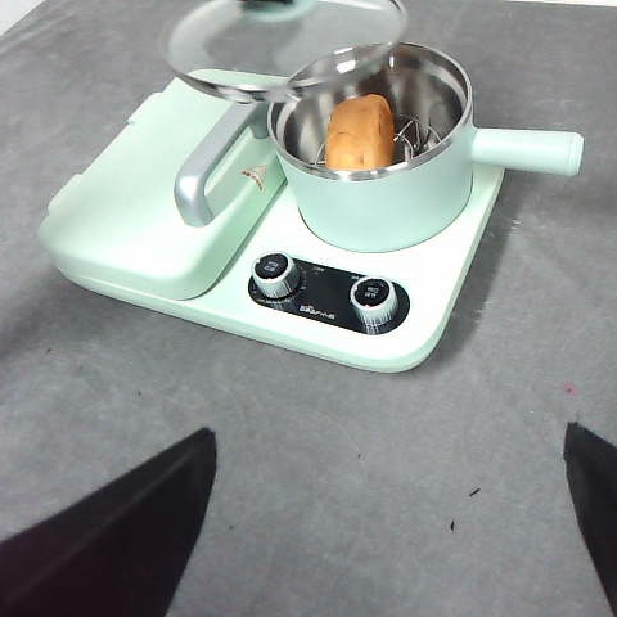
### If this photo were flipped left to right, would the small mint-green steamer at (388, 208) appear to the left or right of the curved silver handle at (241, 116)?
left

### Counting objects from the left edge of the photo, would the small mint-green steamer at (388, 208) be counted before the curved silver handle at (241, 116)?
no

